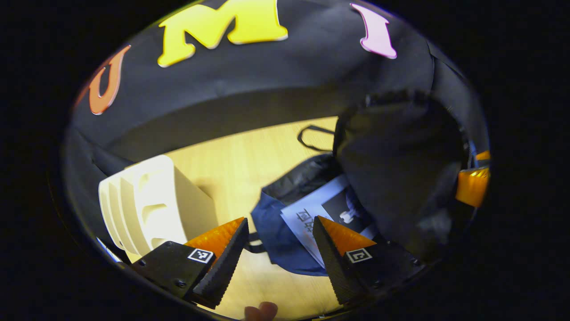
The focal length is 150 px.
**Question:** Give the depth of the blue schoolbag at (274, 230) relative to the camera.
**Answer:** 250 mm

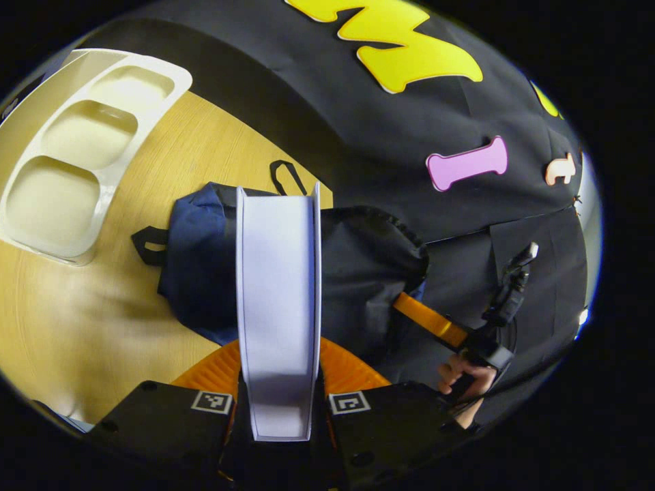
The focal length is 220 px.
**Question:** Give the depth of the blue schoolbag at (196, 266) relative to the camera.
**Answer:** 275 mm

